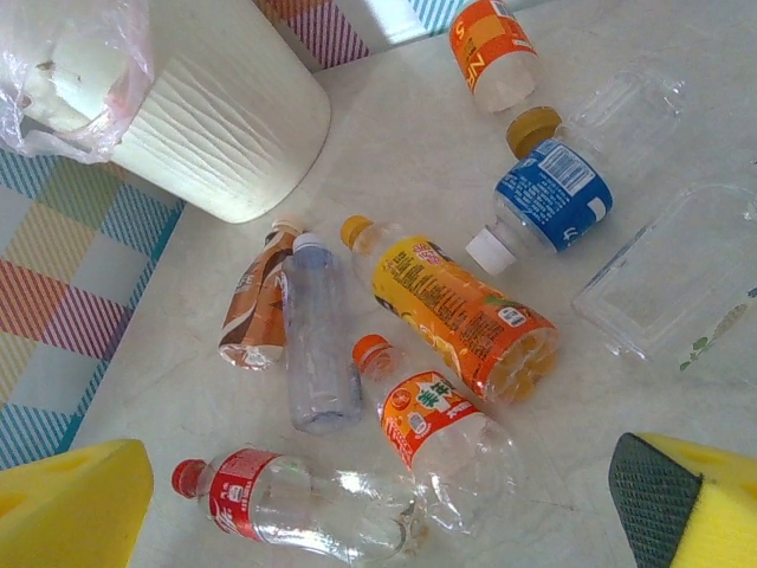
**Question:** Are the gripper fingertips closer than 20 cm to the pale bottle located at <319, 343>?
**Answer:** no

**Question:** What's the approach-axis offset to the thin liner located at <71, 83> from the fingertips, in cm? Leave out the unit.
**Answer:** 32.5

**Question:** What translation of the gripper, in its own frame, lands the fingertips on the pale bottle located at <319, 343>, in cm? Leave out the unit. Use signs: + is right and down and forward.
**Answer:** [-4.5, 13.1, 24.2]

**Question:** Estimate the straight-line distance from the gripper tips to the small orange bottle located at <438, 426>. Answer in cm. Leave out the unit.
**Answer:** 18.5

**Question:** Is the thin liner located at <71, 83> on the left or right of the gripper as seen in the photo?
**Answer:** left

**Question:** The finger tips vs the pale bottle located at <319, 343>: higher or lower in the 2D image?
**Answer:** lower

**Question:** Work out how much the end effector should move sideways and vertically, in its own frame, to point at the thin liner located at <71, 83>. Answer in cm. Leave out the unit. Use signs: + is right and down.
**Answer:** [-24.0, -5.5]

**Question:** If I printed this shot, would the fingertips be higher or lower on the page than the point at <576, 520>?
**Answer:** higher

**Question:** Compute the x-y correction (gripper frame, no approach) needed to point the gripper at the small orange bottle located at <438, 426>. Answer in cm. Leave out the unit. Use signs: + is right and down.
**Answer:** [3.6, 11.9]

